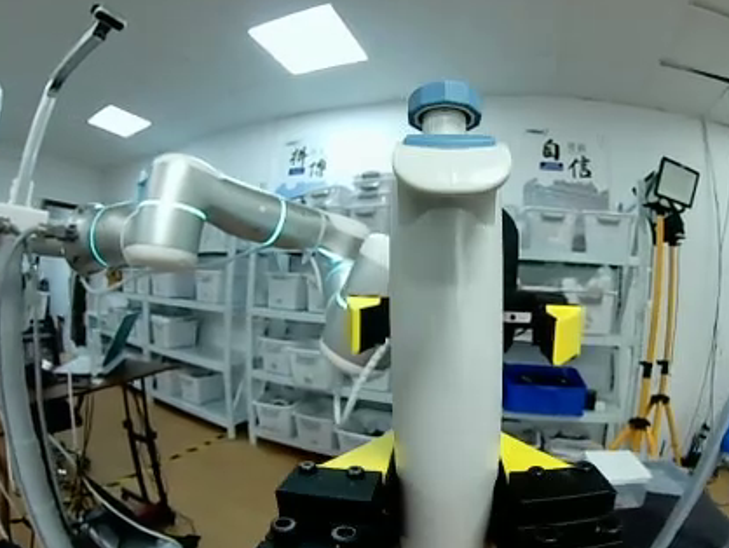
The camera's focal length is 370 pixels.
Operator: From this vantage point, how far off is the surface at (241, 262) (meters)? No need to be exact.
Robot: around 2.7 meters
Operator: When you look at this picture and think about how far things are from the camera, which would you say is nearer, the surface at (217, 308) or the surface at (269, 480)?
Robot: the surface at (269, 480)
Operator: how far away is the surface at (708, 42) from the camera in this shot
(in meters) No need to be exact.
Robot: around 1.0 meters
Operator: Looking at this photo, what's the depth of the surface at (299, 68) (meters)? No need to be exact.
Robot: around 2.3 meters
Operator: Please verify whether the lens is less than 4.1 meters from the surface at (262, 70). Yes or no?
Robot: yes
